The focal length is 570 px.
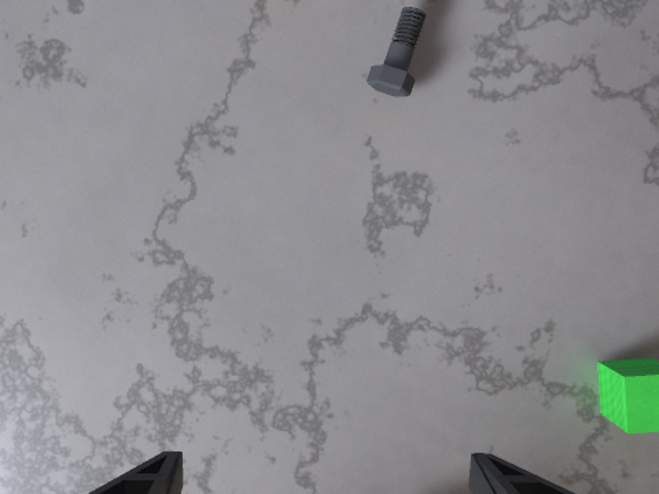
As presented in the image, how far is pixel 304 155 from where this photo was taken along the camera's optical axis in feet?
0.775

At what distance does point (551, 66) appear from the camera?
23.4 cm

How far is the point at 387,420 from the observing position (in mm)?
244

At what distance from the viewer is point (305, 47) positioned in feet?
0.765

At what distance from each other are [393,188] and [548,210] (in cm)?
6.2

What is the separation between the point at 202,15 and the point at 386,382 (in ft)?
0.556

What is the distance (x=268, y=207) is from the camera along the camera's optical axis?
23.8cm

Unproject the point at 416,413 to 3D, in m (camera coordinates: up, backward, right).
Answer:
(-0.070, -0.243, 0.036)

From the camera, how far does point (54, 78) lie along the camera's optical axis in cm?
23.4

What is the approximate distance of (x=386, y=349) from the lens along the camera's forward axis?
24.2cm

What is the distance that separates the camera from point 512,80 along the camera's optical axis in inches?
9.22

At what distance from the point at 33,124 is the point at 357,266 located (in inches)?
5.89

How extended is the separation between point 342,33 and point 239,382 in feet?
0.494

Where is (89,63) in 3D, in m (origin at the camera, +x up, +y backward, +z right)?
(0.077, -0.233, -0.100)
